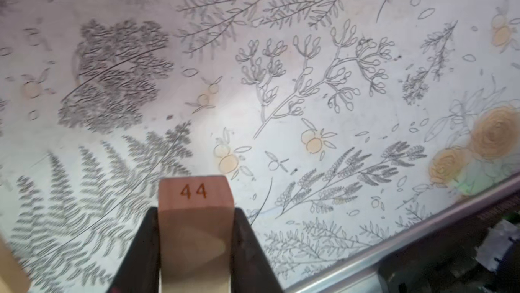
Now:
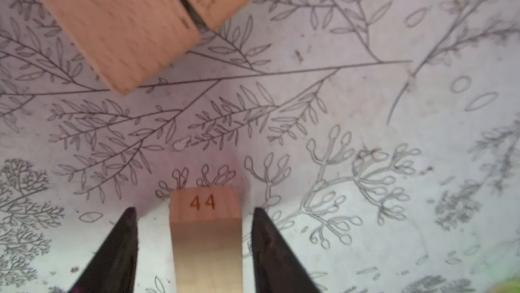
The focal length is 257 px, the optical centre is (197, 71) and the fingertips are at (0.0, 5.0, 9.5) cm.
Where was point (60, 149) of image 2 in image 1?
[181, 17]
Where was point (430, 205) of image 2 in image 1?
[400, 84]
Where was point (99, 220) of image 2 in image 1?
[195, 75]
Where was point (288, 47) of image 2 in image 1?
out of view
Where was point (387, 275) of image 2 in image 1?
[373, 138]
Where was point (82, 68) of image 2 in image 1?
out of view
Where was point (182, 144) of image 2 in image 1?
[258, 22]
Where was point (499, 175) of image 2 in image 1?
[438, 66]
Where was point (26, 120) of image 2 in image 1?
out of view
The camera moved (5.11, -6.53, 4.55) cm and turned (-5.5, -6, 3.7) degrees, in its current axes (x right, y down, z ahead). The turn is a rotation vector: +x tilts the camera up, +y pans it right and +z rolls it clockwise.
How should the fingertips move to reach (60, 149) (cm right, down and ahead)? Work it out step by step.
Same point in image 1: (181, 17)
Lens distortion: small
Without the rotation = (181, 17) rotated by (5.5, 6, -3.7) degrees = (204, -9)
Shift in y = -9 − 149 = -158 px
Pixels from centre = -9 − 71 = -80 px
Depth = (focal length × move down − pixels from centre × move ahead) / shift = (257 × (-6.53) − (-80) × 4.55) / (-158) = (-1678.21 − (-364)) / (-158) = -1314.21 / (-158) = 8.3 cm
Right of the camera = (x − centre x) × depth / focal length = (60 − 197) × 8.3 / 257 = -4.4 cm
Down from the camera = (y − centre y) × depth / focal length = (149 − 71) × 8.3 / 257 = 2.5 cm
From the fingertips = (right, down, depth) − fingertips = (-4.4, 2.5, 8.3) − (0.0, 5.0, 9.5) = (-4.4, -2.5, -1.2) cm
Between the fingers? no
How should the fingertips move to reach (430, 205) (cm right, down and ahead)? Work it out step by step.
Same point in image 1: (400, 84)
Lens distortion: small
Without the rotation = (400, 84) rotated by (5.5, 6, -3.7) degrees = (448, 44)
Shift in y = 44 − 205 = -161 px
Pixels from centre = 44 − 71 = -27 px
Depth = (focal length × move down − pixels from centre × move ahead) / shift = (257 × (-6.53) − (-27) × 4.55) / (-161) = (-1678.21 − (-122.85)) / (-161) = -1555.36 / (-161) = 9.7 cm
Right of the camera ≈ 8.9 cm
Down from the camera ≈ 4.7 cm
From the fingertips = (right, down, depth) − fingertips = (8.9, 4.7, 9.7) − (0.0, 5.0, 9.5) = (8.9, -0.3, 0.2) cm
Between the fingers? no
